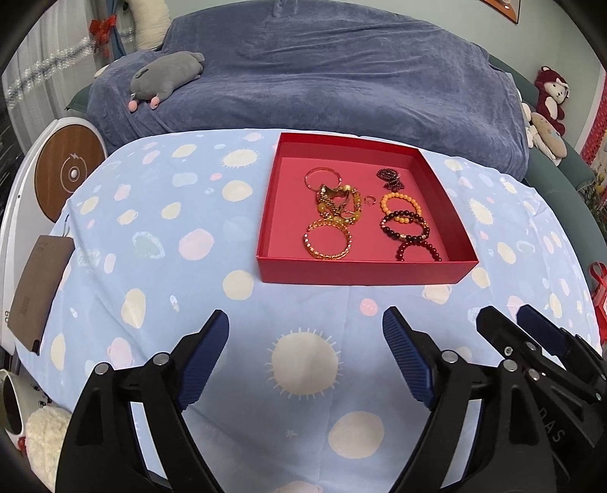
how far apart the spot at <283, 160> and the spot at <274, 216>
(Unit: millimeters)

As the crow flies, the spot at <283, 160> to the spot at <274, 216> is 132mm.

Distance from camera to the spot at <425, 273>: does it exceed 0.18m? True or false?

True

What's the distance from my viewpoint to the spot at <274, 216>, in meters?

The camera is separated from the spot at <274, 216> by 0.296m.

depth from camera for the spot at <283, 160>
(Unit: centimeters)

In camera coordinates, the spot at <283, 160> has a depth of 37.3cm.

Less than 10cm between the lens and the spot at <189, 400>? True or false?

True

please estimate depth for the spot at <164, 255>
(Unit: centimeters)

The spot at <164, 255> sits 25.3cm from the camera.

